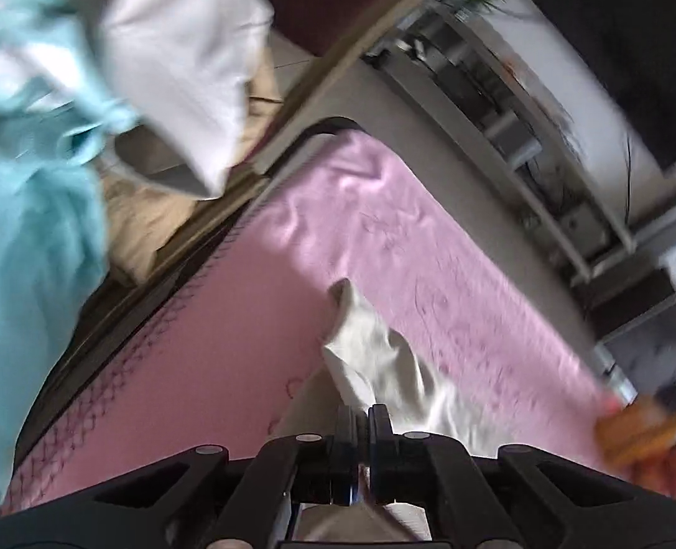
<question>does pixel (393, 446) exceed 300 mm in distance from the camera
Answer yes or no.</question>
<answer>no</answer>
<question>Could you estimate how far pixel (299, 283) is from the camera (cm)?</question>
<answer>around 34.6 cm</answer>
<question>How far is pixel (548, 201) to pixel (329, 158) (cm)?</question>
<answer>around 215.0 cm</answer>
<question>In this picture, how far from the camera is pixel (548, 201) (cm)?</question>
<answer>around 229.1 cm</answer>
